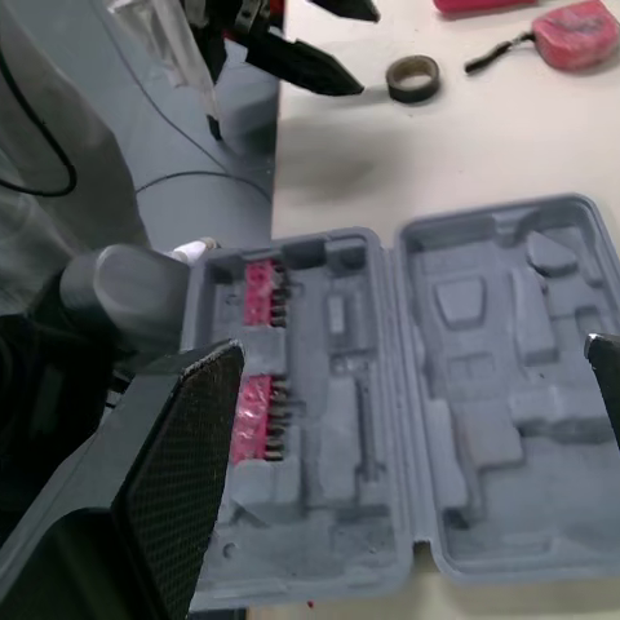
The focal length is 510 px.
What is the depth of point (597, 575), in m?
0.206
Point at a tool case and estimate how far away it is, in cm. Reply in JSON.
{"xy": [448, 426], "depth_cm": 24.6}
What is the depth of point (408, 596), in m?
0.226
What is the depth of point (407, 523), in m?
0.223
